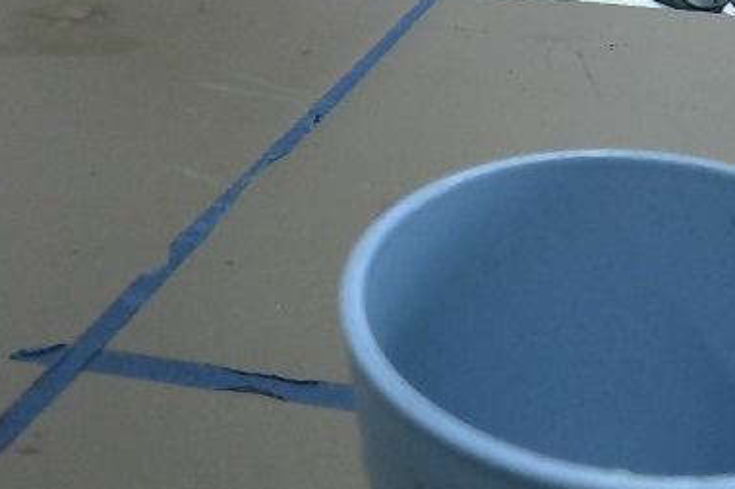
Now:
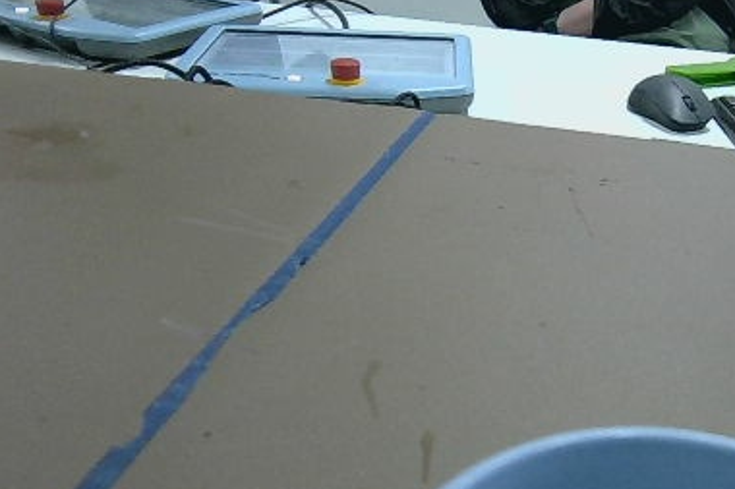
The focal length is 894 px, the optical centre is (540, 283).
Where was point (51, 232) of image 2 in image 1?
[73, 98]
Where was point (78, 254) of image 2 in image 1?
[100, 115]
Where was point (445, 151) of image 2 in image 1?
[455, 22]
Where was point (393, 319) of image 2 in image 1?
[404, 168]
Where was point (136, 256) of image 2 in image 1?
[156, 117]
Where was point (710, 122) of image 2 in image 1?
[727, 6]
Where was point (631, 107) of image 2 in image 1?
out of view
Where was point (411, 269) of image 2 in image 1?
[421, 125]
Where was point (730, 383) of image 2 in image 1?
hidden
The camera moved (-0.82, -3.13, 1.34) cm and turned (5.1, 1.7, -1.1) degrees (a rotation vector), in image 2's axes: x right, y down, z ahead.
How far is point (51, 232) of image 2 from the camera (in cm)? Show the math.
Same point in image 1: (73, 98)
Lens distortion: small
Corrected for the turn = (73, 98) rotated by (-5.1, -1.7, 1.1) degrees = (49, 168)
Disparity in y = 168 - 232 = -64 px
Pixels from centre = 168 - 283 = -115 px
Depth = (focal length · move down - pixels from centre · move ahead) / disparity = (894 · (-3.13) - (-115) · 1.34) / (-64) = (-2798.22 - (-154.1)) / (-64) = -2644.12 / (-64) = 41.3 cm
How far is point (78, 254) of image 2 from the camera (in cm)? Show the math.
Same point in image 1: (100, 115)
Lens distortion: small
Corrected for the turn = (100, 115) rotated by (-5.1, -1.7, 1.1) degrees = (75, 186)
Disparity in y = 186 - 254 = -68 px
Pixels from centre = 186 - 283 = -97 px
Depth = (focal length · move down - pixels from centre · move ahead) / disparity = (894 · (-3.13) - (-97) · 1.34) / (-68) = (-2798.22 - (-129.98)) / (-68) = -2668.24 / (-68) = 39.2 cm
